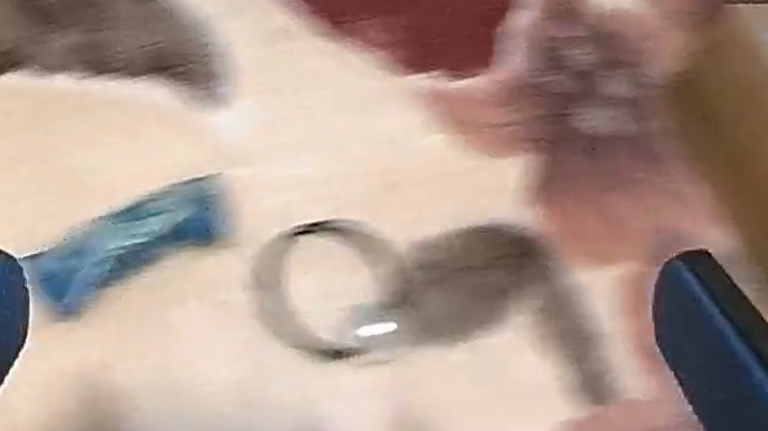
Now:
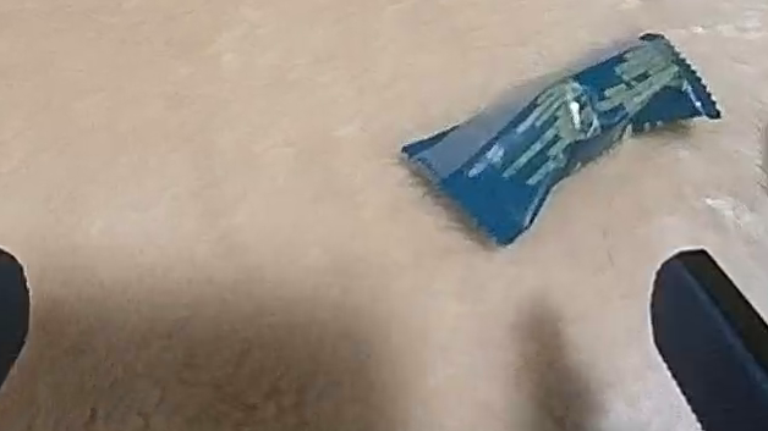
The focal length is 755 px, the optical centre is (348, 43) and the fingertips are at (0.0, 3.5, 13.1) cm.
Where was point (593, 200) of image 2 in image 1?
[136, 293]
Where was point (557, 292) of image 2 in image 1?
[97, 353]
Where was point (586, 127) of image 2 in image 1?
[116, 249]
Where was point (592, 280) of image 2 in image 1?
[121, 346]
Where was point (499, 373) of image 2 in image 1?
[56, 402]
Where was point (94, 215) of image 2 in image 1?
out of view
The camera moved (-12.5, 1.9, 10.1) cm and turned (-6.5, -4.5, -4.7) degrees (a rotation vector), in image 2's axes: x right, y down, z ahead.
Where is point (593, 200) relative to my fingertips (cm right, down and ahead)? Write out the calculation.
In image 1: (136, 293)
Lens distortion: too large to triangulate
Depth ≈ 17.7 cm
Right of the camera ≈ 6.1 cm
Down from the camera ≈ 3.9 cm
Offset = (right, down, depth) - fingertips = (6.1, 3.9, 17.7) - (0.0, 3.5, 13.1) = (6.1, 0.4, 4.6) cm
Would closing now pinch that exact spot? no
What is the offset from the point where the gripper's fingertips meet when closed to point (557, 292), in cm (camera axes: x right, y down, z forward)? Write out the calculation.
In image 1: (97, 353)
Lens distortion: too large to triangulate
Depth ≈ 16.3 cm
Right of the camera ≈ 4.8 cm
Down from the camera ≈ 5.8 cm
Offset = (right, down, depth) - fingertips = (4.8, 5.8, 16.3) - (0.0, 3.5, 13.1) = (4.8, 2.3, 3.2) cm
Would closing now pinch that exact spot? no
